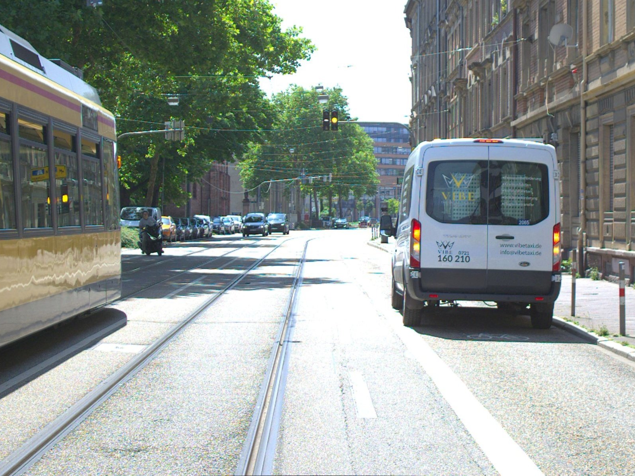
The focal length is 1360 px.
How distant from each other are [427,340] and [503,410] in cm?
584

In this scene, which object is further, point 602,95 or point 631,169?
point 602,95

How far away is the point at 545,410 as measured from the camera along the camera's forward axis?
10.9m

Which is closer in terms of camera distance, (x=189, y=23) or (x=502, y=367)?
(x=502, y=367)

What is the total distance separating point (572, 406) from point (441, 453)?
2.64 m

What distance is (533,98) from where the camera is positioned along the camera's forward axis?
41.0 m

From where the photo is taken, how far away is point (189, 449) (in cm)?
893

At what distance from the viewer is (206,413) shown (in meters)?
10.5

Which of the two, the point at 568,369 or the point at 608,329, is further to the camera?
the point at 608,329

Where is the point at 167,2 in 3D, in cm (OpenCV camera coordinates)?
(-418, -653, 3790)

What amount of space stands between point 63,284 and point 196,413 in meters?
4.72

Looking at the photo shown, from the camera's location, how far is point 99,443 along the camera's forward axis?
30.0 feet

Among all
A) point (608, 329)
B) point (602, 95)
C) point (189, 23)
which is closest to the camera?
point (608, 329)

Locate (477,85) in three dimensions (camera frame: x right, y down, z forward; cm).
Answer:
(660, -628, 5616)

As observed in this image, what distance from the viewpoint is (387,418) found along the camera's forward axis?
404 inches

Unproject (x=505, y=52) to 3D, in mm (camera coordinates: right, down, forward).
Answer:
(6651, -6497, 48126)

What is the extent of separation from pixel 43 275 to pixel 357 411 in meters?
4.33

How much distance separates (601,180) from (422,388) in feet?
65.8

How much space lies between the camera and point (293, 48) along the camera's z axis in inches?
1948

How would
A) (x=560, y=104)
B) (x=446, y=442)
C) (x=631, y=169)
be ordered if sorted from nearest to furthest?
(x=446, y=442) → (x=631, y=169) → (x=560, y=104)

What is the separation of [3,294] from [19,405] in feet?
4.87

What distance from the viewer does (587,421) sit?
10.3m

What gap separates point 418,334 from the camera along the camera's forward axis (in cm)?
1738
